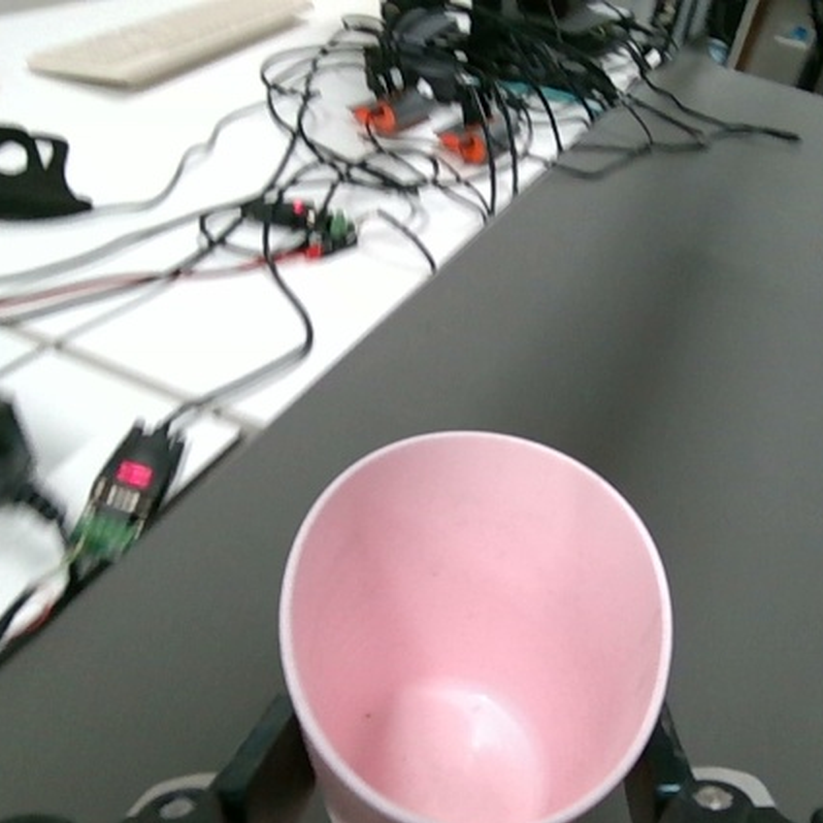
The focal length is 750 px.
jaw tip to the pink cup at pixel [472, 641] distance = 3 cm
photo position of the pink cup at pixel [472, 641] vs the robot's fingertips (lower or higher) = higher
